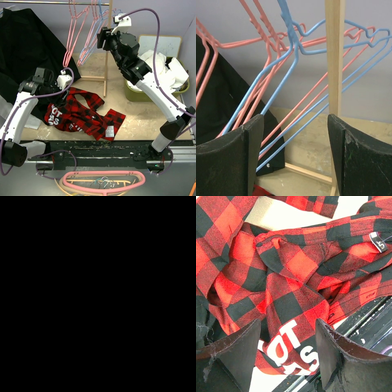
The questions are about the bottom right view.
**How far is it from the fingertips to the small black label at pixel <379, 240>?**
0.200 meters.

